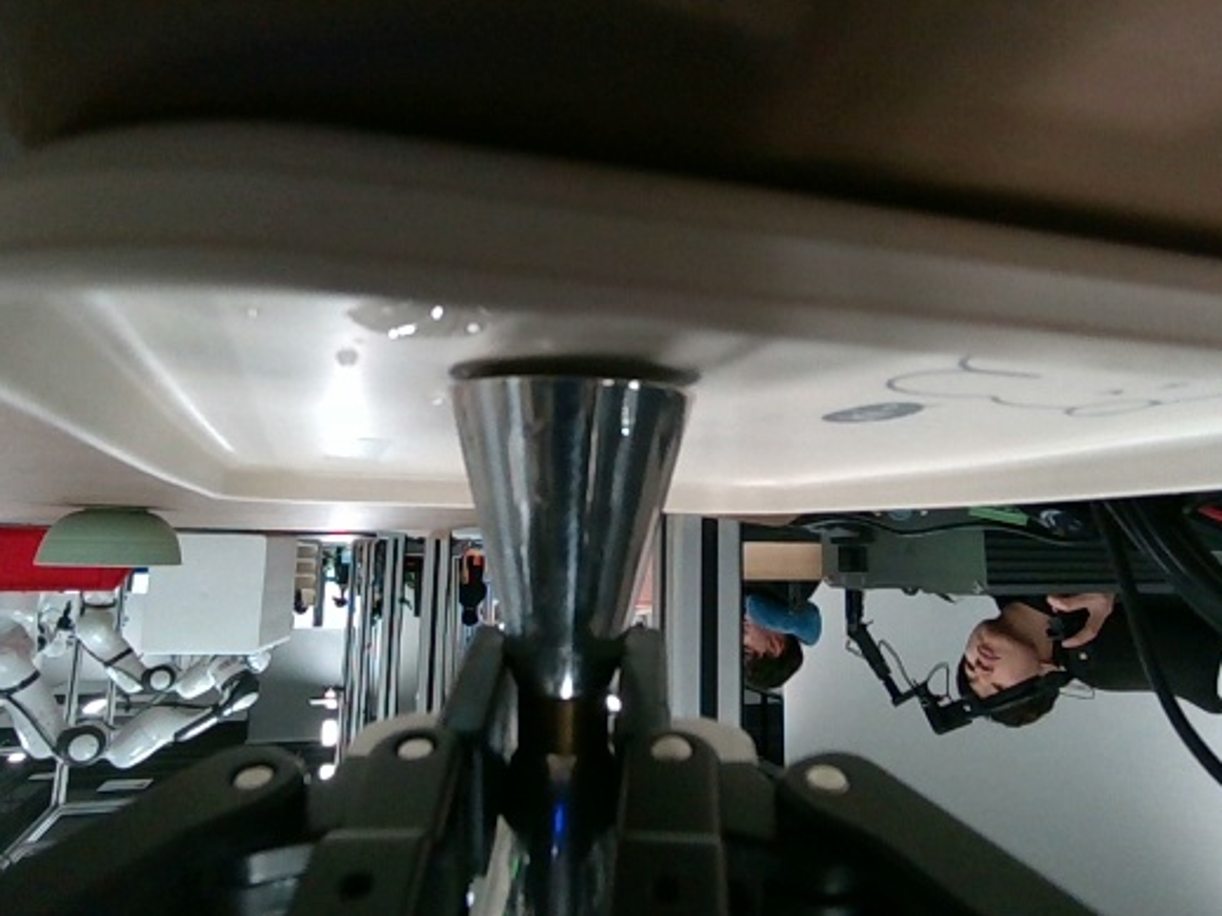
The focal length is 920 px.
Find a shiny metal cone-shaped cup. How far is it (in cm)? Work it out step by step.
Pixel: (570, 448)
Edge pixels: (563, 698), (572, 366)
Span in the image = √((572 − 563)² + (698 − 366)²) = 332 px
Physical span ≈ 5.0 cm
Distance = focal length × physical span ÷ span in the image = 920 × 5.0 ÷ 332 = 13.9 cm
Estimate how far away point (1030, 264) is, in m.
0.082
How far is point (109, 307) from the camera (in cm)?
11.0
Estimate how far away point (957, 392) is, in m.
0.159
